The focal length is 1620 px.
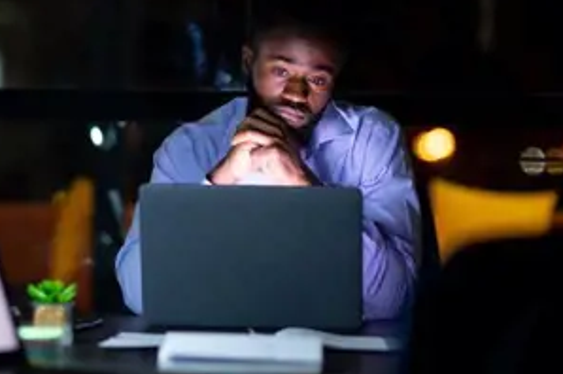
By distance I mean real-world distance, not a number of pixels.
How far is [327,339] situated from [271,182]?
2.72 feet

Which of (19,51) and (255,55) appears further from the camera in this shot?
(19,51)

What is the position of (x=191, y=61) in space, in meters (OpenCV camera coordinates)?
(-0.26, -0.36, 4.70)

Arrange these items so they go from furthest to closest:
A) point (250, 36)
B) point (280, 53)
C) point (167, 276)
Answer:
point (250, 36) → point (280, 53) → point (167, 276)

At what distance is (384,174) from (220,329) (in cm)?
105

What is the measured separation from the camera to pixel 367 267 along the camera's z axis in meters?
3.20

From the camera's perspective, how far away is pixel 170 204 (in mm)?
2496

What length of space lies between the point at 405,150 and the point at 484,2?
1113mm

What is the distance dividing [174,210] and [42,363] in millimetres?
372

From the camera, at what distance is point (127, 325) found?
2.80 metres

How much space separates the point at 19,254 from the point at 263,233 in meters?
2.37

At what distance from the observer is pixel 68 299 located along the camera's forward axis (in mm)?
2704

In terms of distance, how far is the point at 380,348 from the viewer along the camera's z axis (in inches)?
94.2

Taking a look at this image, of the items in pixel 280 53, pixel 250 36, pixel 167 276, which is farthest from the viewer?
pixel 250 36

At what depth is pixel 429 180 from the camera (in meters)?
4.60

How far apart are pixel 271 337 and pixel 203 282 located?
25cm

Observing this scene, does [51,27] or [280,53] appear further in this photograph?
[51,27]

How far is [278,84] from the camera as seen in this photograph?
141 inches

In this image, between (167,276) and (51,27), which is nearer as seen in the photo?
(167,276)

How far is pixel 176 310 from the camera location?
8.43 ft

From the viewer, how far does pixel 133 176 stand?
4729mm

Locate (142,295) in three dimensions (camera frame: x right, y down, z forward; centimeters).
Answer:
(-22, 17, 258)

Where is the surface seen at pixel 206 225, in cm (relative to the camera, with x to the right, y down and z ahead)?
(-12, 6, 250)
